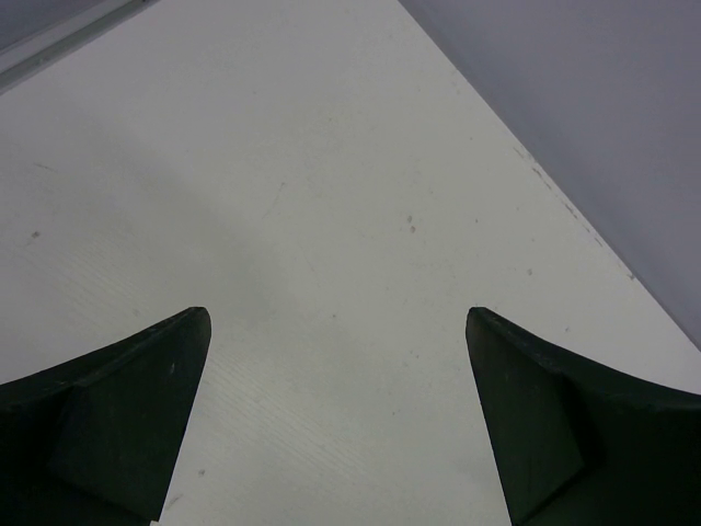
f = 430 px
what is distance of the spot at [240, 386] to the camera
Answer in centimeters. Depth: 31.8 centimeters.
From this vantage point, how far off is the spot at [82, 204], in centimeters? Looks like 29.5 centimeters.
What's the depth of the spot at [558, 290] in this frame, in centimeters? Close to 54.2 centimeters.
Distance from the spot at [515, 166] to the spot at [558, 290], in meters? Close to 0.172 meters.
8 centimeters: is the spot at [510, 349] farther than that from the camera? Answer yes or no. Yes
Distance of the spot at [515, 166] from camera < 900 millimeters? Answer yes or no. Yes
